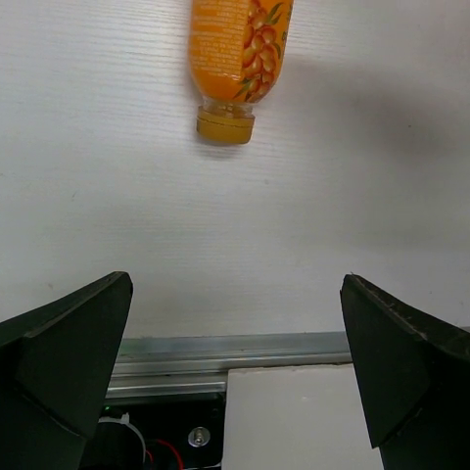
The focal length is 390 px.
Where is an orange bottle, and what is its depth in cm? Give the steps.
Location: (237, 43)
Opposite edges: (191, 71), (279, 71)
Span in pixels = 279 - 191 = 88 px
Actual span ~ 5.7 cm
Depth = focal length * actual span / span in pixels = 390 * 5.7 / 88 = 25.3 cm
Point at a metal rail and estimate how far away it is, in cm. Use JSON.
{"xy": [154, 366], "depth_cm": 32.7}
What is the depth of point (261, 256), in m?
0.321
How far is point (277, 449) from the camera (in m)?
0.351
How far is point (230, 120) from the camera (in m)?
0.254
